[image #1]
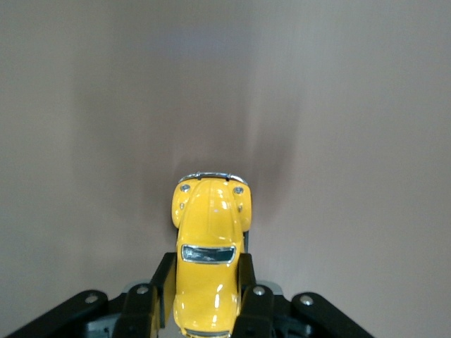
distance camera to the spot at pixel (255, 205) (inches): 7
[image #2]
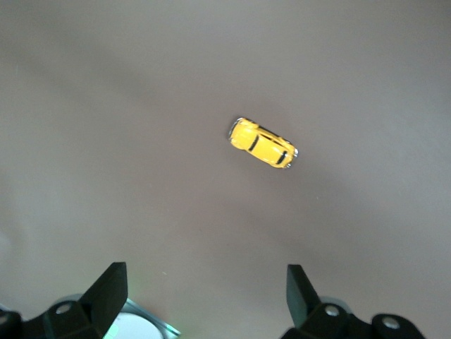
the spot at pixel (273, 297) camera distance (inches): 22
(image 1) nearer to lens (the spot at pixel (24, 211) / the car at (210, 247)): car at (210, 247)
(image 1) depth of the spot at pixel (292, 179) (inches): 7
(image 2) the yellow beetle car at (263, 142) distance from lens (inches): 16
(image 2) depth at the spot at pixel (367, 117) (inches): 17
